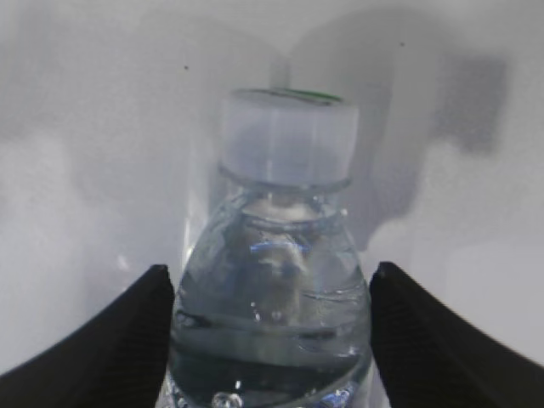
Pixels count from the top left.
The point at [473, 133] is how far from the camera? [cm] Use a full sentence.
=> From the look of it, the point at [473, 133] is 12.1 cm from the camera.
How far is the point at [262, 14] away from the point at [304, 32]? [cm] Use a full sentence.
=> The point at [262, 14] and the point at [304, 32] sit about 1.2 cm from each other.
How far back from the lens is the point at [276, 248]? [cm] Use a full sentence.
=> Relative to the camera, the point at [276, 248] sits at a depth of 11.9 cm.
